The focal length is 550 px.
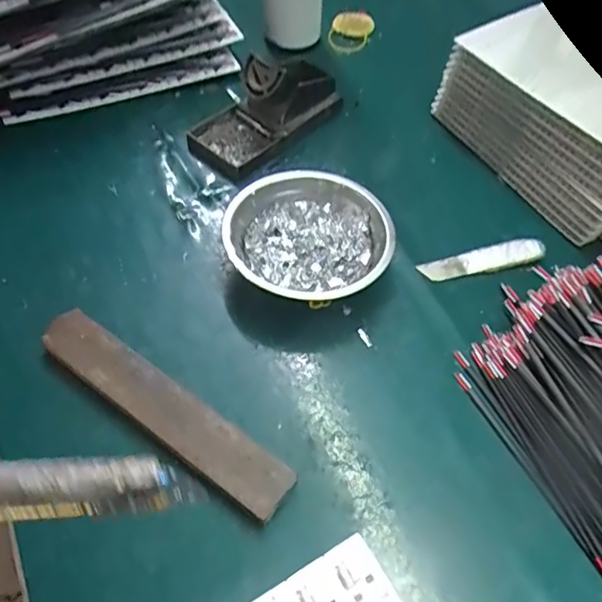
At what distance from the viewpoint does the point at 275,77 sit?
0.480 meters

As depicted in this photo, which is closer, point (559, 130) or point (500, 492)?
point (500, 492)

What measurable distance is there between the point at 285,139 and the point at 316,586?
0.370 m

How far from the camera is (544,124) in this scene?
0.454 metres

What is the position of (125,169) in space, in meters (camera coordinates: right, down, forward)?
(-0.158, -0.118, 0.493)

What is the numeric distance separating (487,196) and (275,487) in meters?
0.326

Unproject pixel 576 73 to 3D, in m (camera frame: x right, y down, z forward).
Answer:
(0.237, -0.196, 0.469)

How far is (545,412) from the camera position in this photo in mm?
367

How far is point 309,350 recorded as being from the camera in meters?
0.403

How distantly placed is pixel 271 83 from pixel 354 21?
21.2 centimetres

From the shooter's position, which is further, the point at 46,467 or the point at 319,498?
the point at 319,498

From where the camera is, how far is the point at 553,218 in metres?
0.482

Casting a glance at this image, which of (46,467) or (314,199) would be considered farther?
(314,199)

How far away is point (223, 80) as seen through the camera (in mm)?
575

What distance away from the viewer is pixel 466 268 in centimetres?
44.5

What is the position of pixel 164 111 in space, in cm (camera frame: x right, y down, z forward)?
(-13.5, -18.7, 53.9)

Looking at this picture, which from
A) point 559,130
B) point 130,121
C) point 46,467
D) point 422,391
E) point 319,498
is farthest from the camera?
point 130,121

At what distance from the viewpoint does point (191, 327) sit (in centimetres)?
39.7

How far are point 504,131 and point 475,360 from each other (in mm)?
218

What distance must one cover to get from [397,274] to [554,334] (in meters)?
0.125

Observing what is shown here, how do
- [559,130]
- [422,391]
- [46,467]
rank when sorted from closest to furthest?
[46,467] → [422,391] → [559,130]

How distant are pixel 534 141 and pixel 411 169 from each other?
0.106 meters

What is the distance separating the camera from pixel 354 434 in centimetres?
36.9
